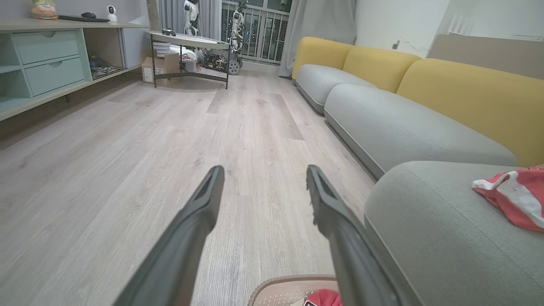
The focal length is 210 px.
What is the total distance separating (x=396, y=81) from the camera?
184.7 cm

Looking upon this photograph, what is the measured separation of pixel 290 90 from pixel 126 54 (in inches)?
70.71

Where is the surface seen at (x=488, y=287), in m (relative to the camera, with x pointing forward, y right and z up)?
(0.351, 0.404, -0.261)

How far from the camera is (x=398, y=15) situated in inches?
93.07

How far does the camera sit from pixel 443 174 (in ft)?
1.839

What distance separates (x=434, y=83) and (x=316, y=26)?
2358mm

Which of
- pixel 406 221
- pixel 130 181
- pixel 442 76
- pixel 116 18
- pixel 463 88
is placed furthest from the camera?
pixel 116 18

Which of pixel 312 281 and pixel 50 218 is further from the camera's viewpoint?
pixel 50 218

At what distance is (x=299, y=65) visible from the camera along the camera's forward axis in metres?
2.941

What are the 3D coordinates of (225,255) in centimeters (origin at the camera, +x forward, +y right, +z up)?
(63.5, -13.9, -33.7)

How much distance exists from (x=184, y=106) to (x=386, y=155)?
1.476m

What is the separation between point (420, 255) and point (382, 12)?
3146mm

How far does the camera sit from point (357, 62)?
98.53 inches

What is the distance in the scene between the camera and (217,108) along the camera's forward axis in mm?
1767

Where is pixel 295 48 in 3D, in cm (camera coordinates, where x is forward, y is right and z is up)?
(340.8, 41.3, 160.7)

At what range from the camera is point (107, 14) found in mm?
1863

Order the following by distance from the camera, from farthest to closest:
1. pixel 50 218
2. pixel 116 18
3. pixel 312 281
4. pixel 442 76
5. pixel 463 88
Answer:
1. pixel 116 18
2. pixel 442 76
3. pixel 463 88
4. pixel 50 218
5. pixel 312 281

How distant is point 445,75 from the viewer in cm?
139.0

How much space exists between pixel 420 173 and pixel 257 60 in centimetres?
369.0

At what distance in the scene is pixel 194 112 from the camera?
1597 mm

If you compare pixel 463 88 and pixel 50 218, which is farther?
pixel 463 88

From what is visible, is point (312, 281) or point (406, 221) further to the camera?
point (406, 221)

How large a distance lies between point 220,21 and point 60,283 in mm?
3662
